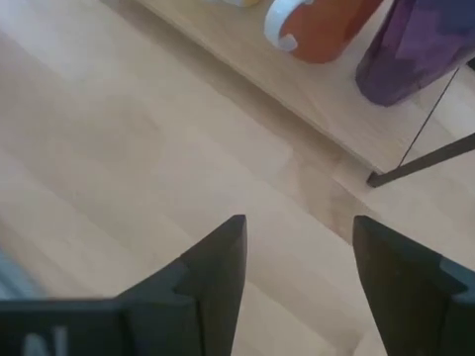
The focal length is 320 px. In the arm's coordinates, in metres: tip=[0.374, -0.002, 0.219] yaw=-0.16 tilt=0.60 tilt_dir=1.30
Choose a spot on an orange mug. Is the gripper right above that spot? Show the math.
Orange mug: at (311, 26)
Going straight down, the gripper lands at: (267, 247)
Gap right in the image ≈ 0.029 m
Gap up in the image ≈ 0.184 m
Image right, in the arm's axes = (cos(yaw), sin(yaw)) = (cos(-0.16), sin(-0.16)) = (0.987, -0.159)
Image up, in the arm's axes = (-sin(yaw), cos(yaw)) = (0.159, 0.987)
Move = gap right × image right + gap up × image up = 0.029 × (0.987, -0.159) + 0.184 × (0.159, 0.987) = (0.058, 0.177) m
Goal = tip + move = (0.374, -0.002) + (0.058, 0.177) = (0.432, 0.175) m
Length of the move = √(0.058² + 0.177²) = 0.186 m
Lined up (within 0.02 m)? 0.186 ≥ 0.02, so no
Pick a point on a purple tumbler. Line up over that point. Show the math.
Purple tumbler: at (433, 34)
Going straight down, the gripper lands at: (267, 247)
Gap right in the image ≈ 0.112 m
Gap up in the image ≈ 0.152 m
Image right, in the arm's axes = (cos(yaw), sin(yaw)) = (cos(-0.16), sin(-0.16)) = (0.987, -0.159)
Image up, in the arm's axes = (-sin(yaw), cos(yaw)) = (0.159, 0.987)
Move = gap right × image right + gap up × image up = 0.112 × (0.987, -0.159) + 0.152 × (0.159, 0.987) = (0.135, 0.132) m
Goal = tip + move = (0.374, -0.002) + (0.135, 0.132) = (0.509, 0.130) m
Length of the move = √(0.135² + 0.132²) = 0.189 m
Lined up before the move (within 0.02 m)? 0.189 ≥ 0.02, so no
